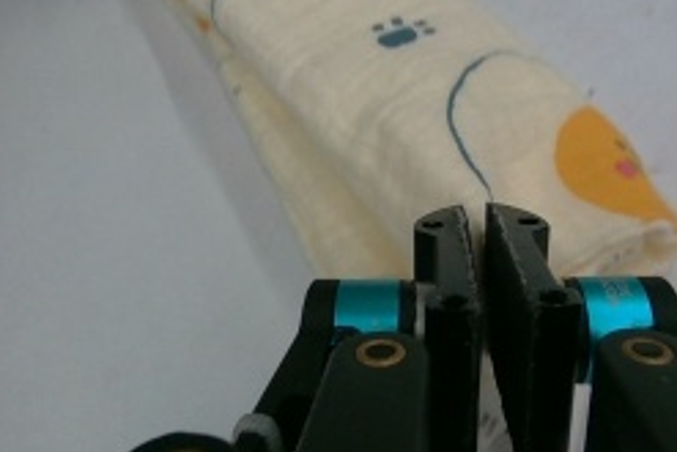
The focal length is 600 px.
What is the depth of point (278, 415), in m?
0.071
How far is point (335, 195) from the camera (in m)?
0.166
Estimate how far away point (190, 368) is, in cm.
15.4
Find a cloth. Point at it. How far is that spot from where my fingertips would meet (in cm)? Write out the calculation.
Where the fingertips would meet: pixel (460, 269), depth ~ 11.2 cm
Cloth: pixel (412, 116), depth ~ 14.8 cm
Ahead = object depth - fingertip depth = 14.8 - 11.2 = 3.6 cm
Right of the fingertips ~ -0.9 cm
Down from the fingertips ~ -3.6 cm
Distance = sqrt(ahead**2 + right**2 + down**2) = sqrt(3.6**2 + (-0.9)**2 + (-3.6)**2) = 5.2 cm
